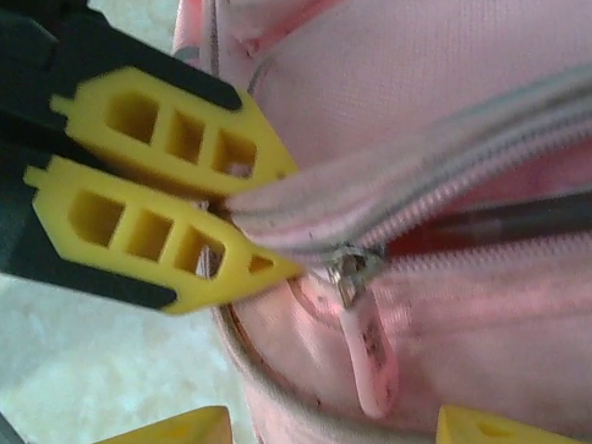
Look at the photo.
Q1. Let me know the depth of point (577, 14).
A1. I'd estimate 5.6 in.

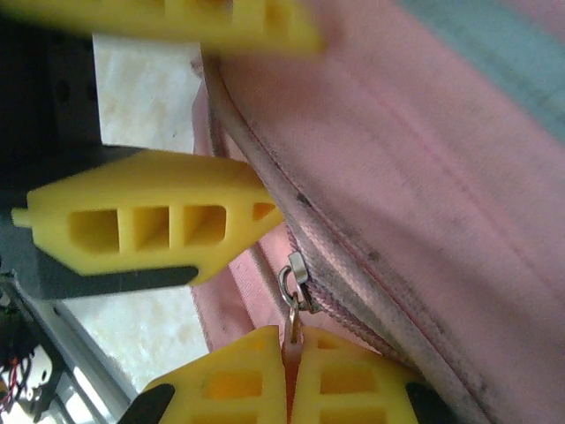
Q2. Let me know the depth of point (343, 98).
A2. I'd estimate 3.3 in.

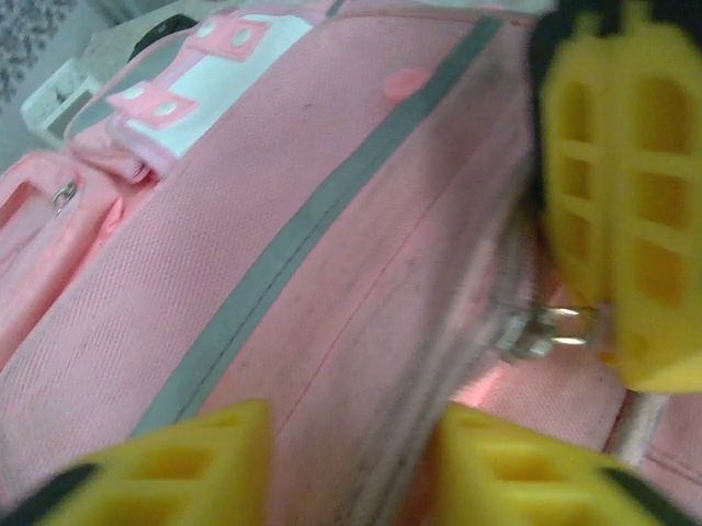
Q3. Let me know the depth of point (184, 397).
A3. I'd estimate 4.6 in.

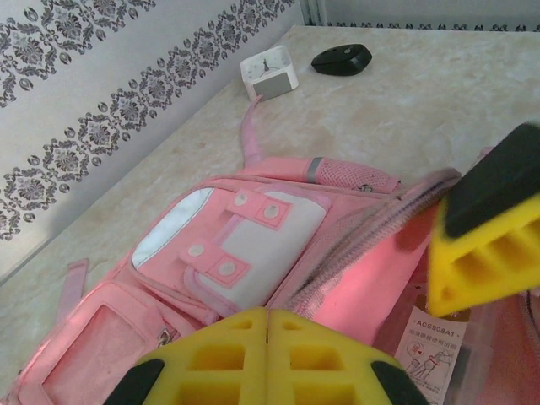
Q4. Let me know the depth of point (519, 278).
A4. I'd estimate 3.3 in.

